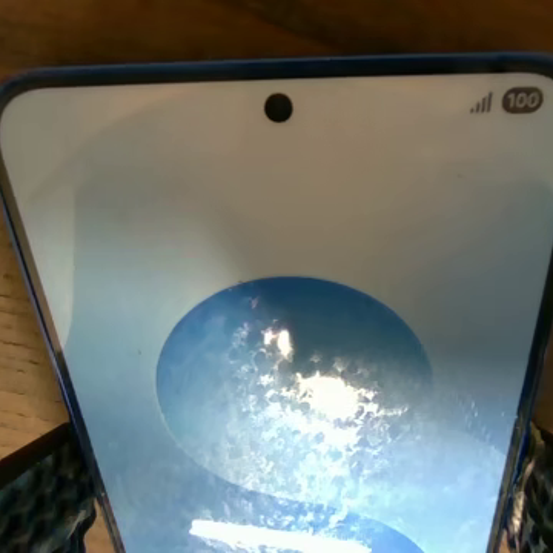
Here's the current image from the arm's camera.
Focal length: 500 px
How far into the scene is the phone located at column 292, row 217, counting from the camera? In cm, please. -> 6.6 cm
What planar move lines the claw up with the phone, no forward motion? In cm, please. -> 0.0 cm to the left, 5.0 cm up
